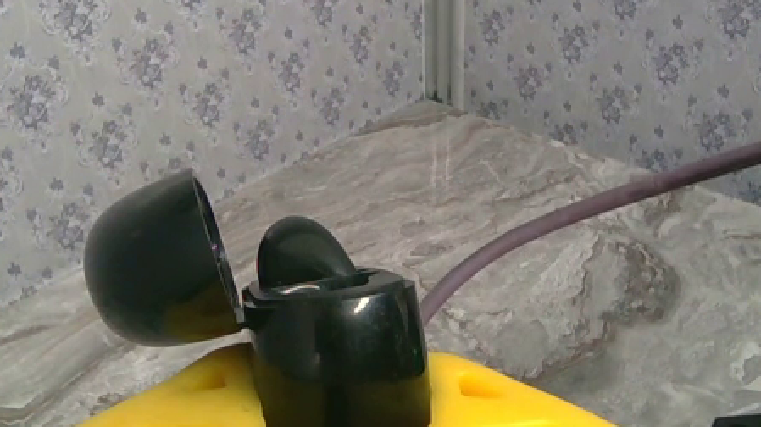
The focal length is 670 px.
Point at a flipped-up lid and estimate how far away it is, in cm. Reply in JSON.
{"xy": [160, 277], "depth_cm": 7.4}
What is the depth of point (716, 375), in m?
0.466
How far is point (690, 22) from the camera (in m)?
0.698
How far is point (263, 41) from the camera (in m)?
0.736
